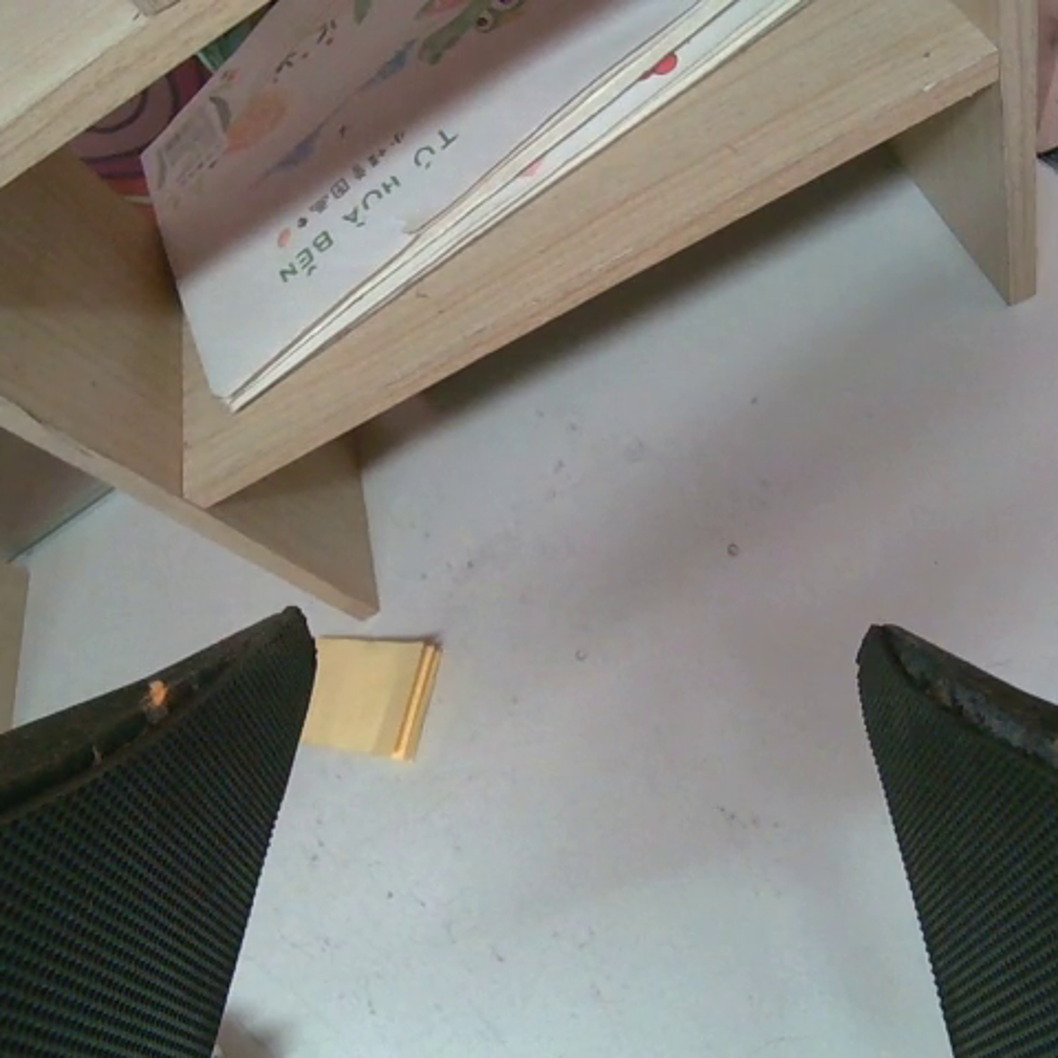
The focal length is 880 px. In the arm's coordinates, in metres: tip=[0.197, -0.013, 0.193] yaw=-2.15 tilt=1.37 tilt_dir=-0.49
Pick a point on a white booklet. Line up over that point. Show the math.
White booklet: at (373, 131)
Spot straight below the gripper: (810, 819)
Gap right in the picture ≈ -0.112 m
Gap up in the picture ≈ 0.236 m
Picture right, in the arm's axes = (cos(yaw), sin(yaw)) = (cos(-2.15), sin(-2.15)) = (-0.547, -0.837)
Picture up, in the arm's axes = (-sin(yaw), cos(yaw)) = (0.837, -0.547)
Move = gap right · picture right + gap up · picture up = -0.112 · (-0.547, -0.837) + 0.236 · (0.837, -0.547) = (0.259, -0.035) m
Target = tip + move = (0.197, -0.013) + (0.259, -0.035) = (0.456, -0.048) m
Length of the move = √(0.259² + (-0.035)²) = 0.261 m
Lined up to begin with (within 0.02 m)? 0.261 ≥ 0.02, so no
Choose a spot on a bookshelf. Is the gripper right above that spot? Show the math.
Bookshelf: at (36, 314)
Spot straight below the gripper: (810, 819)
Gap right in the picture ≈ -0.207 m
Gap up in the picture ≈ 0.147 m
Picture right, in the arm's axes = (cos(yaw), sin(yaw)) = (cos(-2.15), sin(-2.15)) = (-0.547, -0.837)
Picture up, in the arm's axes = (-sin(yaw), cos(yaw)) = (0.837, -0.547)
Move = gap right · picture right + gap up · picture up = -0.207 · (-0.547, -0.837) + 0.147 · (0.837, -0.547) = (0.236, 0.093) m
Target = tip + move = (0.197, -0.013) + (0.236, 0.093) = (0.433, 0.080) m
Length of the move = √(0.236² + 0.093²) = 0.254 m
Lined up (within 0.02 m)? 0.254 ≥ 0.02, so no
